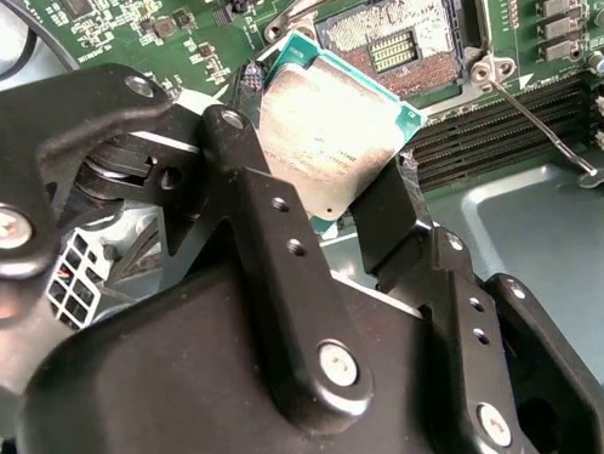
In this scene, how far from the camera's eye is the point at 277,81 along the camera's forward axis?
0.14 metres

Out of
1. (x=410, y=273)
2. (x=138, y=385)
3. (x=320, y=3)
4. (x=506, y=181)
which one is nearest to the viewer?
(x=138, y=385)

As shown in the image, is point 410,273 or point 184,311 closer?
point 184,311

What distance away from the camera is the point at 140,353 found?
0.06 m

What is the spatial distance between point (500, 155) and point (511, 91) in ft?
0.12

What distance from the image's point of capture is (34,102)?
85 mm

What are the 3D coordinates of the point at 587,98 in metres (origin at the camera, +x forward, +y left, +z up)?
(0.230, -0.134, 0.060)

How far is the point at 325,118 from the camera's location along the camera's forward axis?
0.476 ft

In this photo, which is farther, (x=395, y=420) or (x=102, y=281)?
(x=102, y=281)

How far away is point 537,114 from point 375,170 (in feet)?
0.44

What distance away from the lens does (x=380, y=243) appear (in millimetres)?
141

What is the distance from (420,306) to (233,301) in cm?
4.8

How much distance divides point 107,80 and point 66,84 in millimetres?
10

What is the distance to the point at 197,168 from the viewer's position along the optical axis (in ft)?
0.38

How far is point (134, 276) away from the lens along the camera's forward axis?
0.32 meters

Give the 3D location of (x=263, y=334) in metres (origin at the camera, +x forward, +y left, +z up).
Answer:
(0.075, 0.006, -0.017)

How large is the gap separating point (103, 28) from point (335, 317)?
190 mm

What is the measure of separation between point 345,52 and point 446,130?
6.8cm

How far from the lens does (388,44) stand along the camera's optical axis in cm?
21.6

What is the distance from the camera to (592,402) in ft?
0.33

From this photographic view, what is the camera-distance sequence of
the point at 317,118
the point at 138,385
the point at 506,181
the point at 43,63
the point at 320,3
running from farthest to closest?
1. the point at 506,181
2. the point at 43,63
3. the point at 320,3
4. the point at 317,118
5. the point at 138,385

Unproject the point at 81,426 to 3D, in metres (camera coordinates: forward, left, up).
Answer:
(0.054, 0.026, -0.023)

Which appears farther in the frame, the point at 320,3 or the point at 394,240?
the point at 320,3
